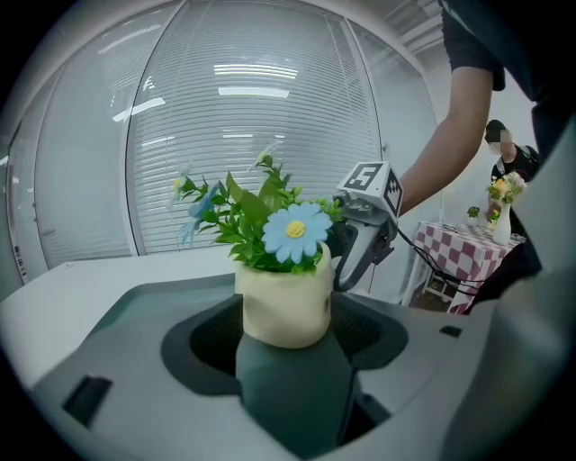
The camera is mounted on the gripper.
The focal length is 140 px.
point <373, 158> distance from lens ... 53.8 cm.
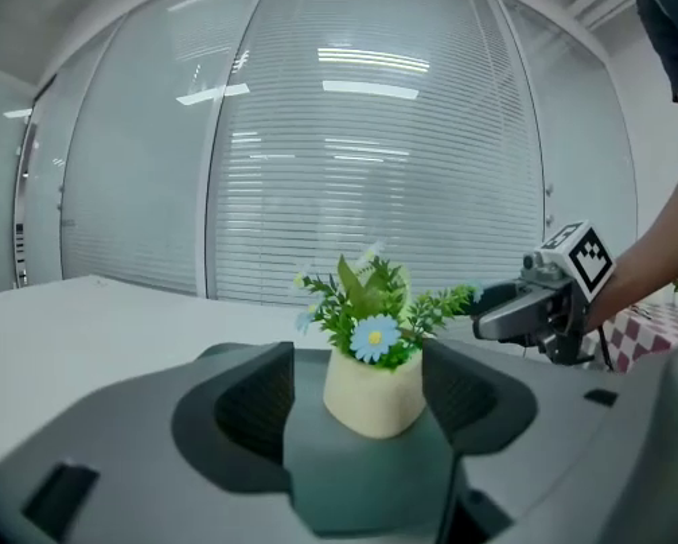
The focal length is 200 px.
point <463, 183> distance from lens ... 48.2 cm.
